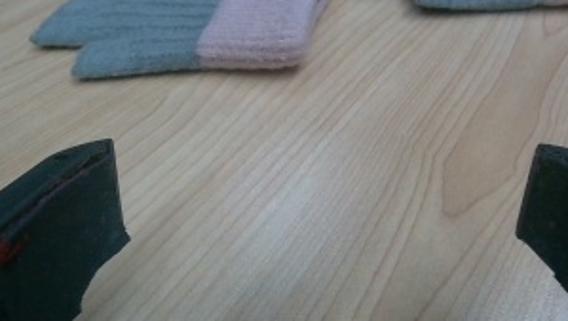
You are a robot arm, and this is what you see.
How much more depth does the spot at <487, 37> have than the spot at <164, 276>?
[A] 140 millimeters
[B] 39 millimeters
[C] 21 millimeters
[D] 74 millimeters

D

Measured from the camera, is the grey gloves at pixel <183, 18> farther than the spot at <23, 217>?
[A] No
[B] Yes

B

how far between the spot at <215, 257> and the grey gloves at pixel <183, 18>
[A] 92 millimeters
[B] 137 millimeters

B

Distance of the spot at <377, 232> from the lens?
[A] 138 millimeters
[B] 282 millimeters

A

how far is the spot at <185, 122> from the spot at <377, 232> in real life
[A] 94 millimeters
[B] 43 millimeters

A

How far into the scene is the spot at <261, 21>, counting from the camera?
[A] 430 millimeters
[B] 1988 millimeters
[C] 924 millimeters
[D] 200 millimeters

D

